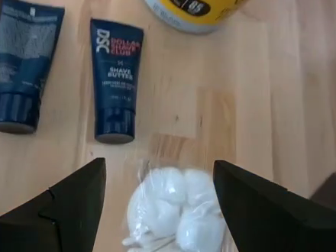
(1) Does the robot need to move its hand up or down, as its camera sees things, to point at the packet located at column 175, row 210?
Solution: down
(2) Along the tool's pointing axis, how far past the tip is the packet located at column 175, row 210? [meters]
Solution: about 0.049m
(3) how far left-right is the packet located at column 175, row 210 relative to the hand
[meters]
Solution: right by 0.017m
